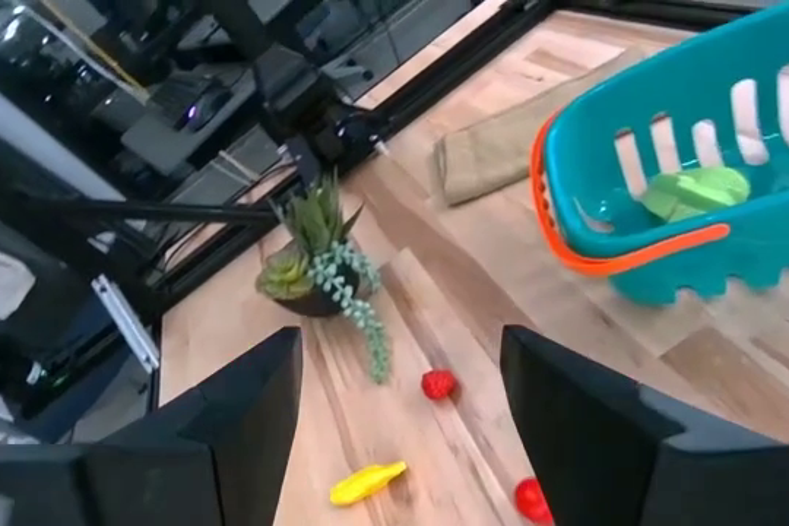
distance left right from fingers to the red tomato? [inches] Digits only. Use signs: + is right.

+3.4

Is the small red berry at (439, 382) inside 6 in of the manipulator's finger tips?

Nope.

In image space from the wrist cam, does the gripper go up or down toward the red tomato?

down

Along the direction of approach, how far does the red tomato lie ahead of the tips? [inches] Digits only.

4.7

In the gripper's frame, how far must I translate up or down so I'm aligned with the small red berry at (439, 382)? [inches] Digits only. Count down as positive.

+6.2

